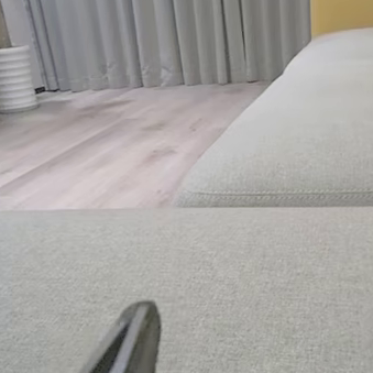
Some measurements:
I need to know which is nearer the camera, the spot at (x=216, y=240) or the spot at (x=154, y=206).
spot at (x=216, y=240)

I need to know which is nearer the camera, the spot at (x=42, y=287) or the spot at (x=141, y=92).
spot at (x=42, y=287)

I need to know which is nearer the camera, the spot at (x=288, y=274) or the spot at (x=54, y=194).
spot at (x=288, y=274)

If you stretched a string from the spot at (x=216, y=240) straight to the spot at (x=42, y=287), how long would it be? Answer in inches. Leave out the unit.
5.1

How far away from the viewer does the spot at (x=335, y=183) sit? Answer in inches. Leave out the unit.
25.5

